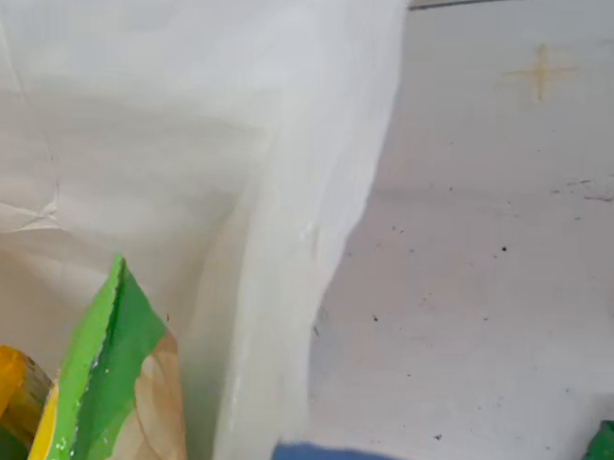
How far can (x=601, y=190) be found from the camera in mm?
380

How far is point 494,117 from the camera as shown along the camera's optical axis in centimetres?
41.0

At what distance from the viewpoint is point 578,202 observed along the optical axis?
1.239ft

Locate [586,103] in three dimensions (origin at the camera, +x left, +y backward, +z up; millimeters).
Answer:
(-140, -405, 58)

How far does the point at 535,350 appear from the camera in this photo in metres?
0.34

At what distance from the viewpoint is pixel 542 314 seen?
35.2cm

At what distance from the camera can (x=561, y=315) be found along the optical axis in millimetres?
350

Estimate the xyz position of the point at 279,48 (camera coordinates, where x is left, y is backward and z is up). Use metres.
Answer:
(0.007, -0.131, 0.031)

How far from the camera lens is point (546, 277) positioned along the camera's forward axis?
0.36m

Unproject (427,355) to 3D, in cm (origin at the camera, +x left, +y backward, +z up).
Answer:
(-5.8, -34.8, -6.3)

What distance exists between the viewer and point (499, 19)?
0.44m

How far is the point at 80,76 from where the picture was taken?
0.15m
